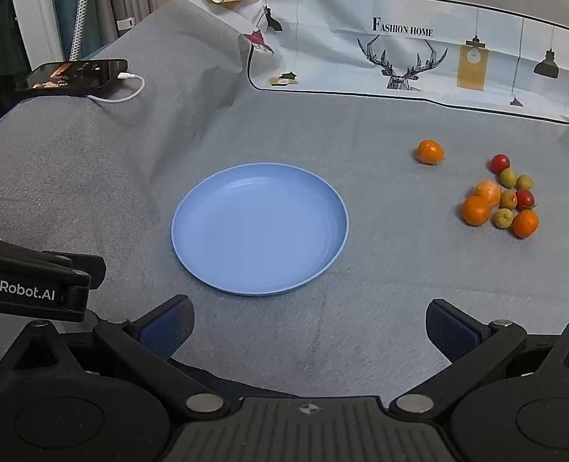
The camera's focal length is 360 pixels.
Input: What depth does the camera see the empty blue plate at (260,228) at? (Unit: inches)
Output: 16.2 inches
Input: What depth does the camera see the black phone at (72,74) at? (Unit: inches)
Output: 14.8 inches
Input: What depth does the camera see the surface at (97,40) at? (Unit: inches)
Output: 31.3 inches
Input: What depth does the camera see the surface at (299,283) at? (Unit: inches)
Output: 13.6 inches
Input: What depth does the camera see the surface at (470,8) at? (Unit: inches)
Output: 20.9 inches
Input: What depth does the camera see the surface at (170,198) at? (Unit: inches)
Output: 17.4 inches
